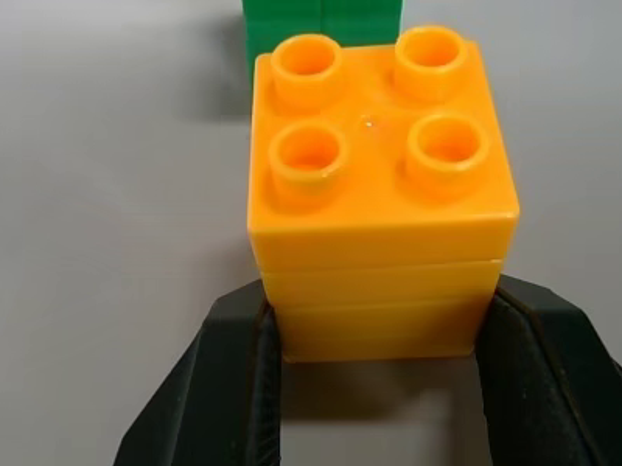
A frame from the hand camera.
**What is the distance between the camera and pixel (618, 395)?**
0.065 m.

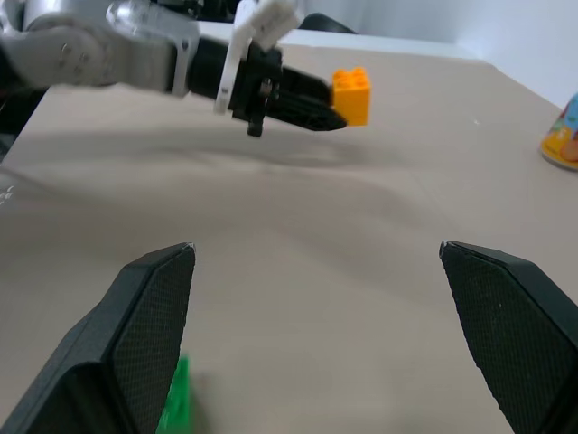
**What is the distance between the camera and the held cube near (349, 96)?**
0.332 m.

